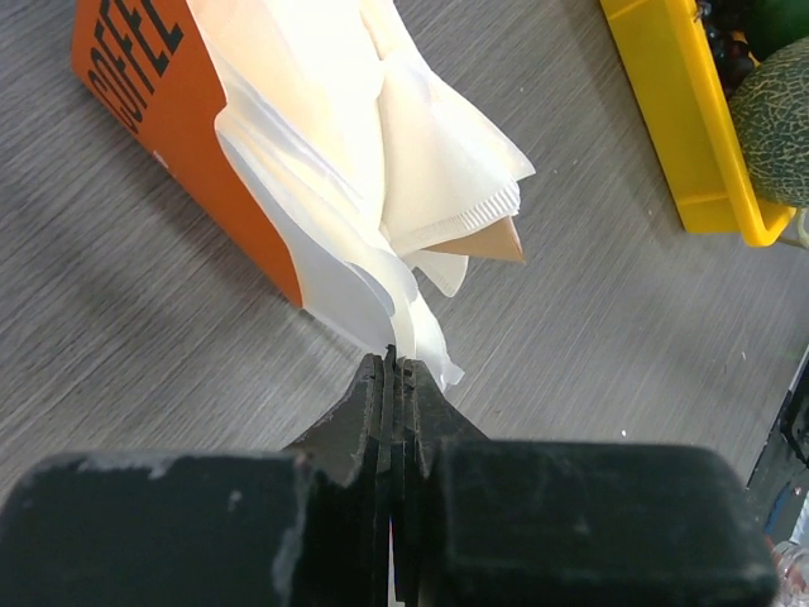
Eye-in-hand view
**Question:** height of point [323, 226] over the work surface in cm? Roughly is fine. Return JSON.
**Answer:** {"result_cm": 11}

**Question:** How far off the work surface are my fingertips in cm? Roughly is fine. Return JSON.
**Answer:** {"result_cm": 11}

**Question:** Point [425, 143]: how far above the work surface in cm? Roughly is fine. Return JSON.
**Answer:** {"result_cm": 11}

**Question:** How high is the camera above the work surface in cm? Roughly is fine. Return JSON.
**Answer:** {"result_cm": 24}

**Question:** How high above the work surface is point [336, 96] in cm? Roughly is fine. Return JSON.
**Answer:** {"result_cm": 11}

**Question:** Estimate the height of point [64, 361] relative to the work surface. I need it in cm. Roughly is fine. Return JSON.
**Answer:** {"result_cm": 0}

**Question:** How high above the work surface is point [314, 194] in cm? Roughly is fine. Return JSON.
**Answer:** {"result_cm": 11}

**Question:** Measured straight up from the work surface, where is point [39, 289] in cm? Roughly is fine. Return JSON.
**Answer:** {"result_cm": 0}

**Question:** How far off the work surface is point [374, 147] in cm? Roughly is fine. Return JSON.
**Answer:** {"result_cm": 10}

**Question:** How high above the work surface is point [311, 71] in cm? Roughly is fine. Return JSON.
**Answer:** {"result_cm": 11}

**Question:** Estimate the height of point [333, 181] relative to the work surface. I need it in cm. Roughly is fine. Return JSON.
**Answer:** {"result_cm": 11}

